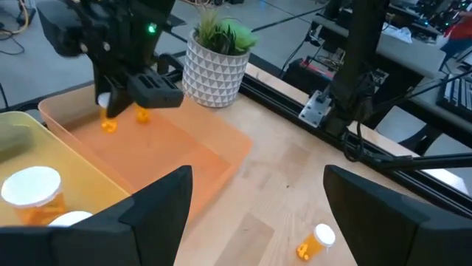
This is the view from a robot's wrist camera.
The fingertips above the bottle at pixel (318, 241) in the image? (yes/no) yes
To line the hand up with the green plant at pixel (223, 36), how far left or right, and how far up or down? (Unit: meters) 0.037 m to the left, 0.076 m up
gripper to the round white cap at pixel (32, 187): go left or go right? left
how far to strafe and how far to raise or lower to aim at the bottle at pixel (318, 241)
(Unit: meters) 0.090 m to the right, 0.168 m down
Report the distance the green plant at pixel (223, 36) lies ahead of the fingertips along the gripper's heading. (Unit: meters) 0.381 m
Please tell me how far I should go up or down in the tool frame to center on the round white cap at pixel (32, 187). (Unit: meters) 0.071 m down
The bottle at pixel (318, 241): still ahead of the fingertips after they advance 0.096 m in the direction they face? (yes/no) yes
